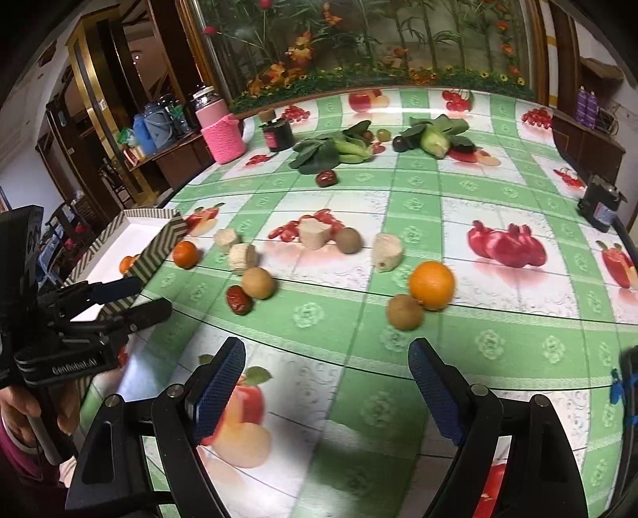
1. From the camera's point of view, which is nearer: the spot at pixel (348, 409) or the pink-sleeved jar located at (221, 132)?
The spot at pixel (348, 409)
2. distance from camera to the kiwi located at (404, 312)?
14.8cm
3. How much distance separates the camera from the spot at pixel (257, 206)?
30.9cm
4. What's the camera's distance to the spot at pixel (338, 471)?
10.7cm
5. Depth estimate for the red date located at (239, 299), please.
19.2cm
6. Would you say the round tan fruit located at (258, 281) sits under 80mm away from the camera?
No
